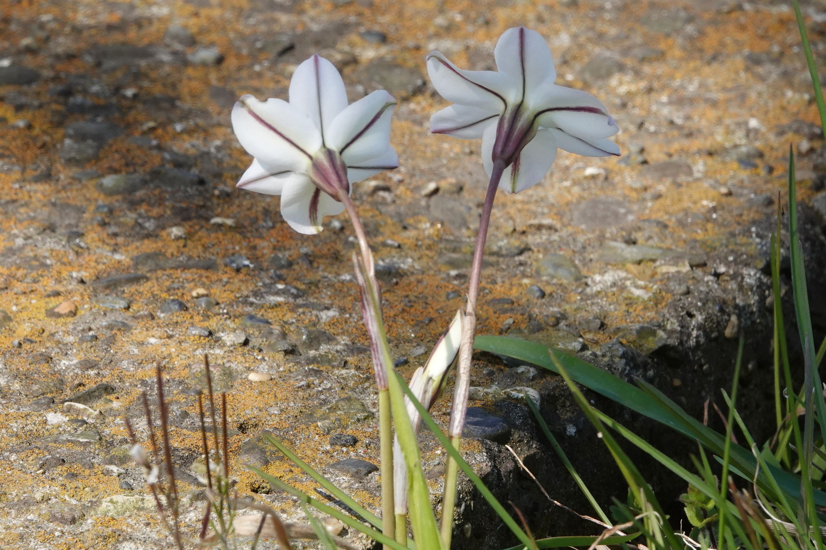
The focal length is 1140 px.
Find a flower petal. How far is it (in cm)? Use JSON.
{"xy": [275, 133], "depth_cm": 19.6}
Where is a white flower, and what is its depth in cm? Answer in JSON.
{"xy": [519, 110], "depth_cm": 20.0}
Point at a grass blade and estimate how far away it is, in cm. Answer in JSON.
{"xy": [566, 461], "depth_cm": 22.4}
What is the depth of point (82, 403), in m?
0.265
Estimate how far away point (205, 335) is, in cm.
30.0
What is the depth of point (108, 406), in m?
0.263
